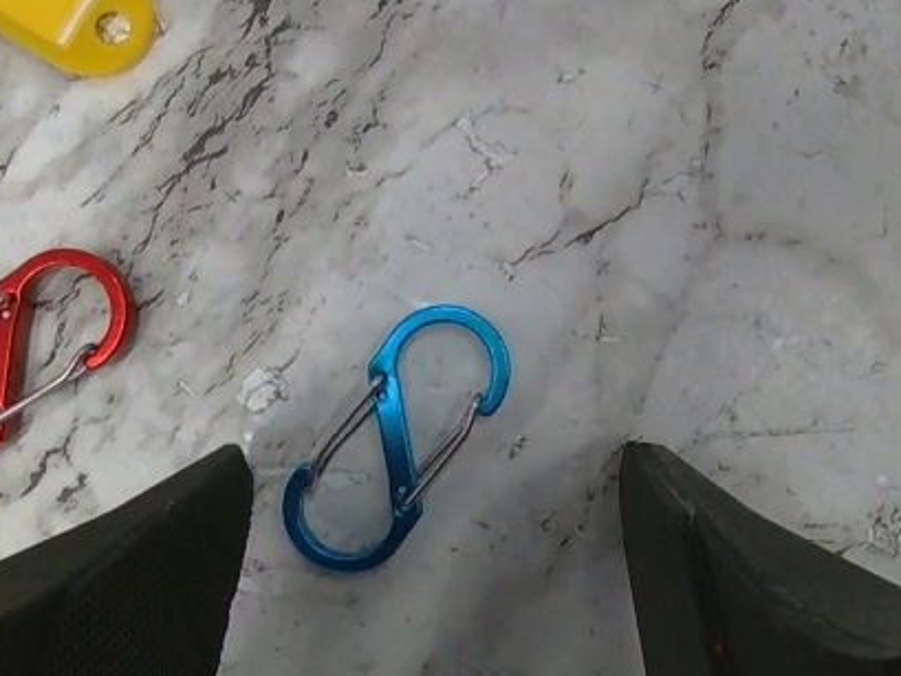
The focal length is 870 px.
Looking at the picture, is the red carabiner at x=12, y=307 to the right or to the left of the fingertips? Left.
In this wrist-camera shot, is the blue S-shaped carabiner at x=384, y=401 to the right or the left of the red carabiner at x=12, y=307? Right.
